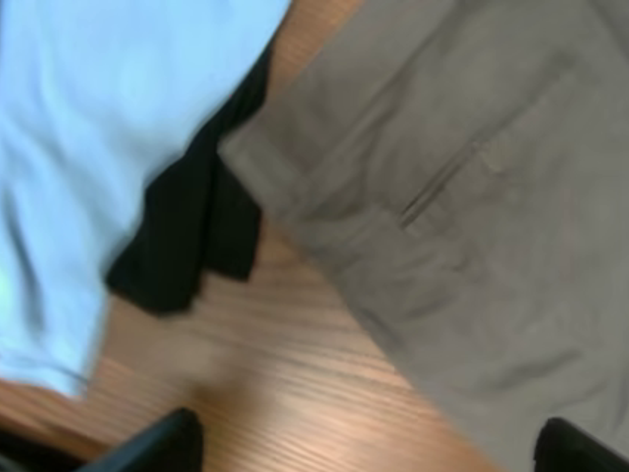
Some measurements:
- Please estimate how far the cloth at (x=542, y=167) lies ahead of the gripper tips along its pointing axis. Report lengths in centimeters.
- Around 20.7 cm.
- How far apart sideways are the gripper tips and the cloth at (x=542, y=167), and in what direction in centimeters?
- Right by 10.0 cm.
